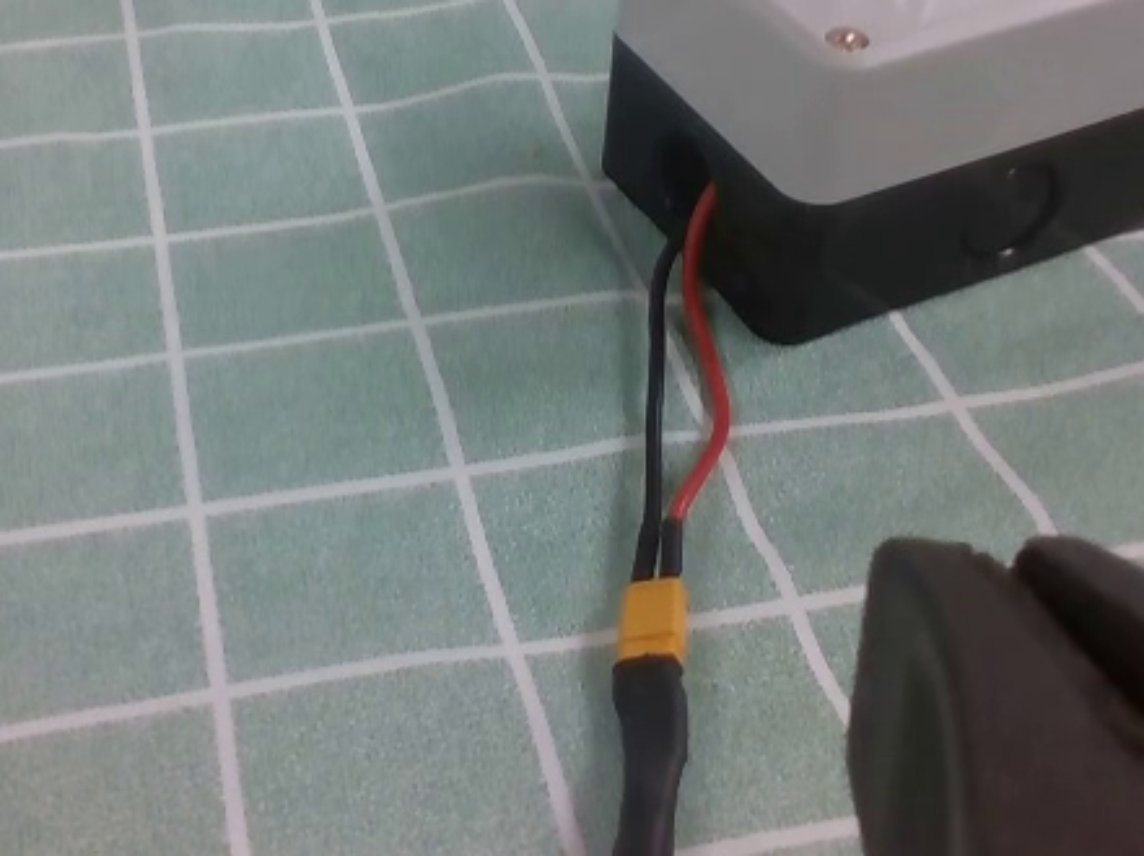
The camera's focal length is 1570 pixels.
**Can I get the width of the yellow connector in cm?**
1.0

